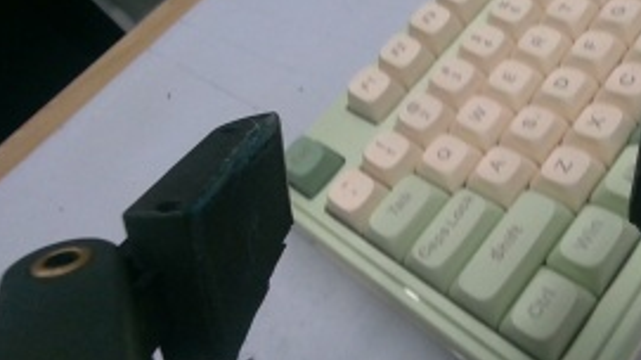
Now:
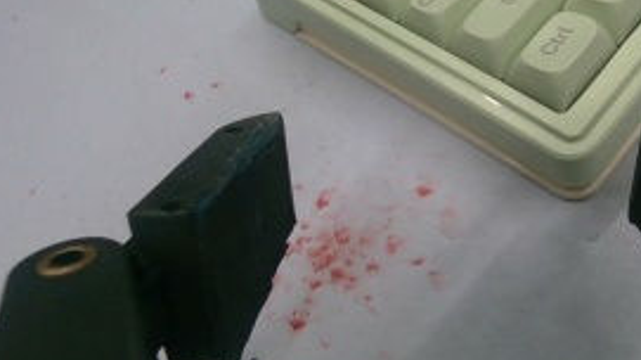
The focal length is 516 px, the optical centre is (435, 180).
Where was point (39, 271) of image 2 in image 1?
on the gripper
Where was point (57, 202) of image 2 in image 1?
out of view
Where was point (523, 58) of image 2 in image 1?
[513, 319]
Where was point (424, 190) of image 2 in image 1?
out of view
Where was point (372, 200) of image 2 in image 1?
out of view
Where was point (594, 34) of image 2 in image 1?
[575, 297]
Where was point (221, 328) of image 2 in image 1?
on the gripper
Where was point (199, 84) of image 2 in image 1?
hidden
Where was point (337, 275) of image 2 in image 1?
out of view
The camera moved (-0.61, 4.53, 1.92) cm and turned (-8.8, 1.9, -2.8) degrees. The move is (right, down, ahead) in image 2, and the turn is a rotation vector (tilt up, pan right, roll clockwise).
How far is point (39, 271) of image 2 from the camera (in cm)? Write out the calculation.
Match in image 1: it moves with the camera, so can't triangulate
Depth ≈ 7.0 cm
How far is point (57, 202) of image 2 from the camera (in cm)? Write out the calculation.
Match in image 1: out of view, so can't triangulate
Depth ≈ 19.0 cm
